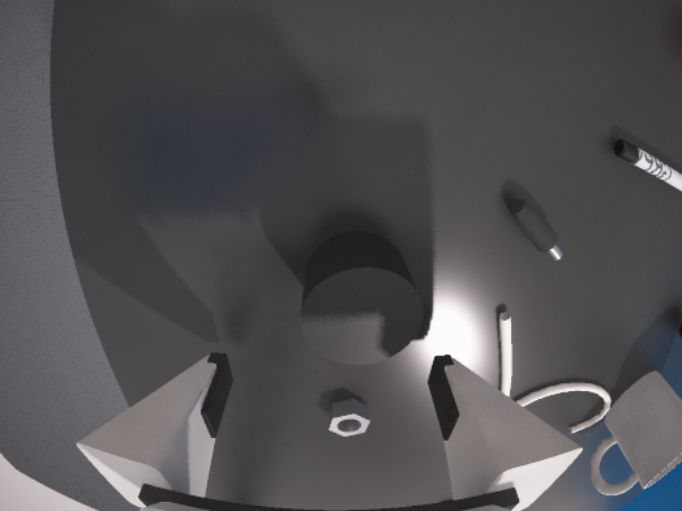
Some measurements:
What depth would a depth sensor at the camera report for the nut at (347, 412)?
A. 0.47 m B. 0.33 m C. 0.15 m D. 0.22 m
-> C.
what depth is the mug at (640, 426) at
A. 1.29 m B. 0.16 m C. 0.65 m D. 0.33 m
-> B.
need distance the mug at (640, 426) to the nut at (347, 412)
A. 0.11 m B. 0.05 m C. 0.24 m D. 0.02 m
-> C.
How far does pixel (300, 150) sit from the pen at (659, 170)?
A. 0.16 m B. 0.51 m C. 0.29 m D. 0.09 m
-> A.
